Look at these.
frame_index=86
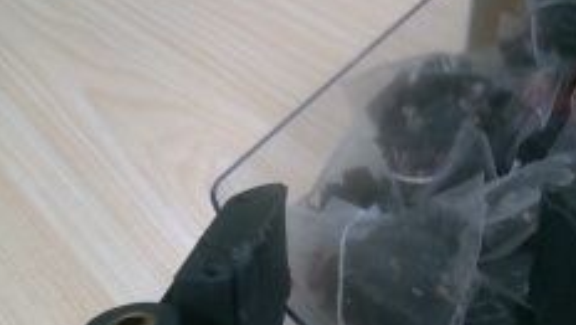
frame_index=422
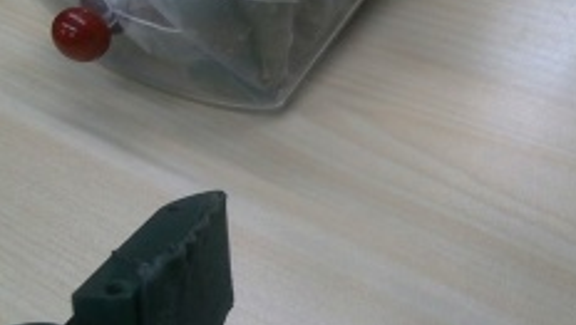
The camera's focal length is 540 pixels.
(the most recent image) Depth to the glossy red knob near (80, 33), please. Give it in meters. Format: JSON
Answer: {"value_m": 0.183}
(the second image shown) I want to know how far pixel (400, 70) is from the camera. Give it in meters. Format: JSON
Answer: {"value_m": 0.207}
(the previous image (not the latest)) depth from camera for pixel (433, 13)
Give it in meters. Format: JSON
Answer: {"value_m": 0.173}
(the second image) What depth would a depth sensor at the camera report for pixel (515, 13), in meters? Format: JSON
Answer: {"value_m": 0.225}
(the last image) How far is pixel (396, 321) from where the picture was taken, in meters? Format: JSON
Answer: {"value_m": 0.139}
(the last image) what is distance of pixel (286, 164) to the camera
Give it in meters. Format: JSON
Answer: {"value_m": 0.181}
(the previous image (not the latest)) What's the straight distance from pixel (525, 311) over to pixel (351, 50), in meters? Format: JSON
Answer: {"value_m": 0.197}
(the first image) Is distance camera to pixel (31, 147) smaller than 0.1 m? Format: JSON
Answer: {"value": false}
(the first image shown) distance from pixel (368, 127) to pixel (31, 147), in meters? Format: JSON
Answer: {"value_m": 0.173}
